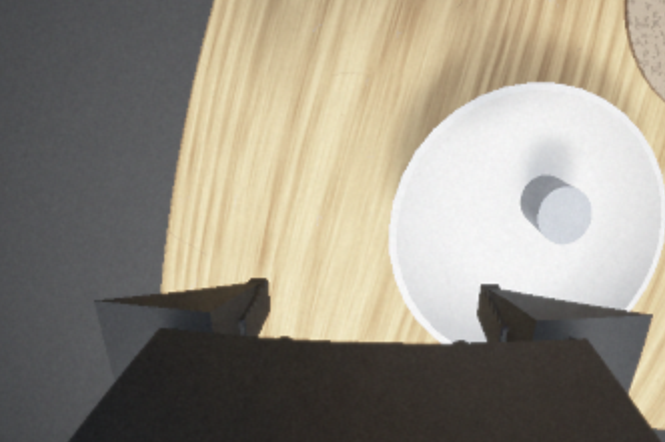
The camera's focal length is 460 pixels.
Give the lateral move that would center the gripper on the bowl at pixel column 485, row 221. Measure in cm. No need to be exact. 5 centimeters to the right
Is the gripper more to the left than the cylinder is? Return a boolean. true
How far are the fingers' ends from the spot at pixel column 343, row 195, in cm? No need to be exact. 9 centimeters
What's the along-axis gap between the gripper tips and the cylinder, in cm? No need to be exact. 5 centimeters
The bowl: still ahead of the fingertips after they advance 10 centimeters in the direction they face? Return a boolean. false
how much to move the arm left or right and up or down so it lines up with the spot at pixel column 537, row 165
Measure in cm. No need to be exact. 8 centimeters to the right; 3 centimeters up
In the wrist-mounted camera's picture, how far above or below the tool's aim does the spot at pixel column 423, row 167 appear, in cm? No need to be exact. 3 centimeters up
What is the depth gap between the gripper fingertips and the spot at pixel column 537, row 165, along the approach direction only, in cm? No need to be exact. 8 centimeters
